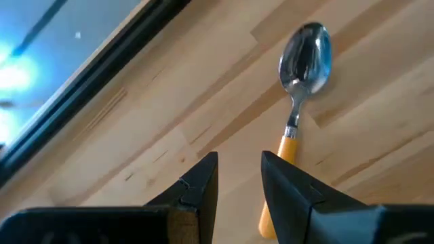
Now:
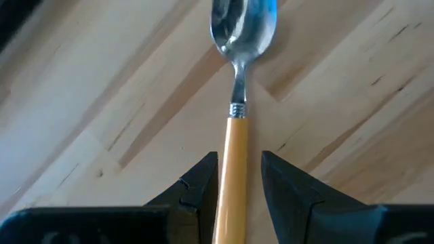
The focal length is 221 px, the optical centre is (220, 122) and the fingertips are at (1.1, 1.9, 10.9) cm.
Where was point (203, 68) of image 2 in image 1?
[269, 97]
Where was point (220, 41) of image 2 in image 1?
[284, 79]
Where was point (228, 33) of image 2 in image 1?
[292, 73]
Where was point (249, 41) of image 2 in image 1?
[305, 81]
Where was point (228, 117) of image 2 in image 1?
[283, 136]
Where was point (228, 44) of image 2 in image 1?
[290, 81]
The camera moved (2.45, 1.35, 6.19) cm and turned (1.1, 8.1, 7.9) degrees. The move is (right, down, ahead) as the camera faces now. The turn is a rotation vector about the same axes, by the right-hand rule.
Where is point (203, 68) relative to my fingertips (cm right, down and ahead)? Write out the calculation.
Same point in image 1: (269, 97)
Lens distortion: small
With the camera's turn undone = (269, 97) rotated by (-1.1, -8.1, -7.9) degrees = (234, 98)
Shift in x = 234 - 203 = 31 px
Pixels from centre = 234 - 220 = 14 px
Depth = (focal length * move right - pixels from centre * move ahead) / shift = (221 * 2.45 - 14 * 6.19) / 31 = (541.45 - 86.66) / 31 = 454.79 / 31 = 14.7 cm
Right of the camera = (x - centre x) * depth / focal length = (203 - 220) * 14.7 / 221 = -1.1 cm
Down from the camera = (y - centre y) * depth / focal length = (68 - 122) * 14.7 / 221 = -3.6 cm
Offset = (right, down, depth) - fingertips = (-1.1, -3.6, 14.7) - (1.1, 1.9, 10.9) = (-2.2, -5.5, 3.8) cm
Between the fingers? no
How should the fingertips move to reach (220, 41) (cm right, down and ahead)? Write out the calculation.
Same point in image 1: (284, 79)
Lens distortion: small
With the camera's turn undone = (284, 79) rotated by (-1.1, -8.1, -7.9) degrees = (245, 79)
Shift in y = 79 - 41 = 38 px
Pixels from centre = 79 - 122 = -43 px
Depth = (focal length * move down - pixels from centre * move ahead) / shift = (221 * 1.35 - (-43) * 6.19) / 38 = (298.35 - (-266.17)) / 38 = 564.52 / 38 = 14.9 cm
Right of the camera = (x - centre x) * depth / focal length = (220 - 220) * 14.9 / 221 = 0.0 cm
Down from the camera = (y - centre y) * depth / focal length = (41 - 122) * 14.9 / 221 = -5.5 cm
Offset = (right, down, depth) - fingertips = (0.0, -5.5, 14.9) - (1.1, 1.9, 10.9) = (-1.1, -7.4, 4.0) cm
Between the fingers? no
